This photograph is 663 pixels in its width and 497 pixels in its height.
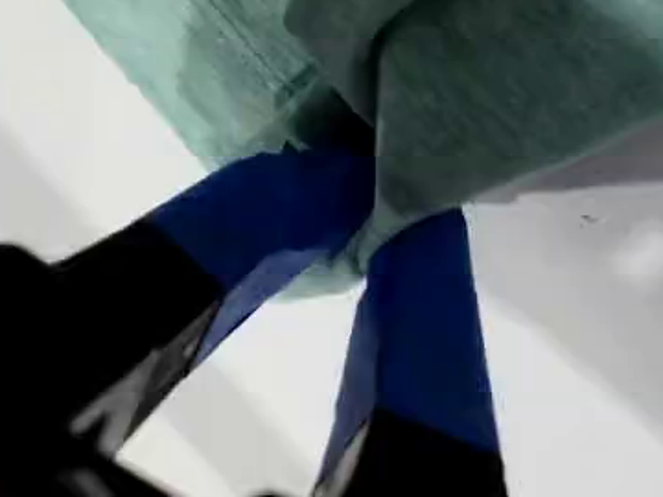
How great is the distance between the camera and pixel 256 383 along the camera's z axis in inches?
7.77

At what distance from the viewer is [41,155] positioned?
0.20m

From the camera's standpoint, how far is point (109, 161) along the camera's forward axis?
19.0 centimetres

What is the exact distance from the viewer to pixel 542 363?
151mm

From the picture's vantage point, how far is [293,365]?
0.19 meters

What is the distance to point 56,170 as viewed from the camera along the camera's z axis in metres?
0.20
